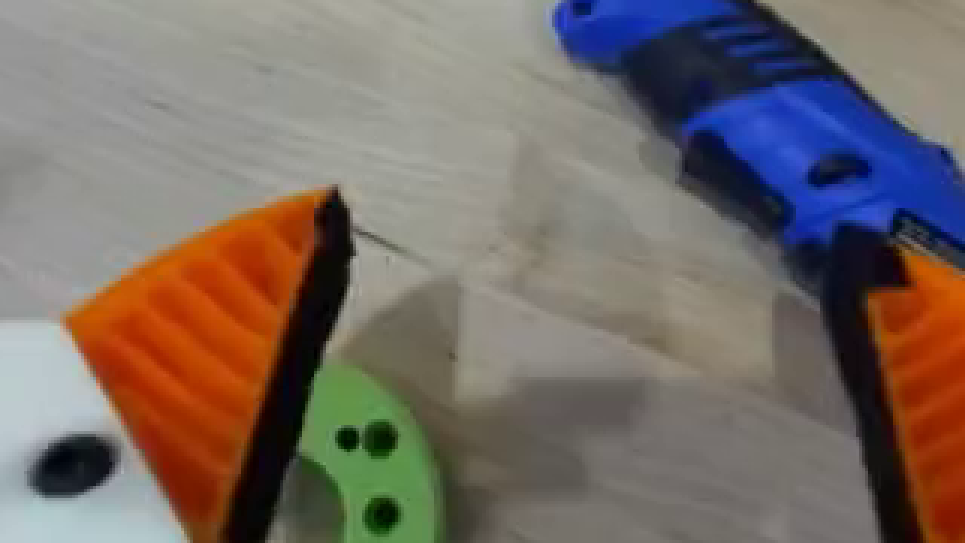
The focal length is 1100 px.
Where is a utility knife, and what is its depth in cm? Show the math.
Location: (800, 134)
Opposite edges: (781, 251), (895, 118)
Size in pixels = √((895 - 781)² + (251 - 118)²) = 175 px
Real size ≈ 4.8 cm
Distance from the camera = focal length · real size / size in pixels = 1100 · 4.8 / 175 = 30.2 cm
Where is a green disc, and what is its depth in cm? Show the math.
Location: (357, 499)
Opposite edges: (324, 476), (441, 476)
Size in pixels = 441 - 324 = 117 px
Real size ≈ 3.0 cm
Distance from the camera = focal length · real size / size in pixels = 1100 · 3.0 / 117 = 28.2 cm
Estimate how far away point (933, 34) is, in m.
0.349
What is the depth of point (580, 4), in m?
0.315
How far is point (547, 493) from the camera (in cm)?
30.5
